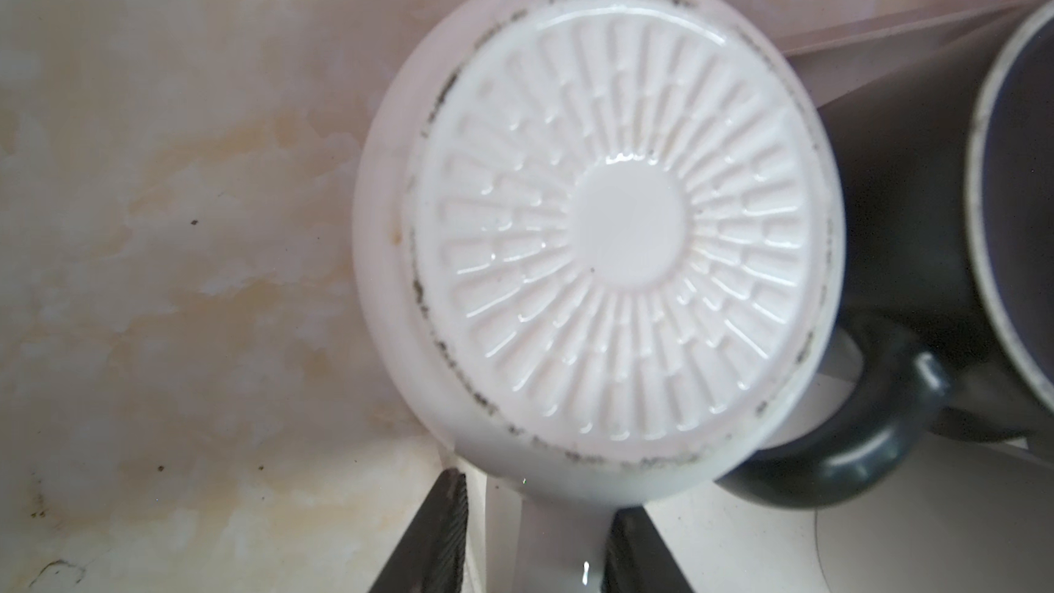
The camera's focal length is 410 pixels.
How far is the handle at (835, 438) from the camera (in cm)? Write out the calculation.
Physical size ≈ 4.2 cm
Opposite edges: (784, 507), (913, 333)
Size in pixels = √((913 - 784)² + (507 - 333)²) = 217 px
Depth = focal length × physical size / size in pixels = 410 × 4.2 / 217 = 7.9 cm
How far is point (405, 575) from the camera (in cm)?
6.6
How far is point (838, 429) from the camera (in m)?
0.083
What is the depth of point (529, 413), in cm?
6.3
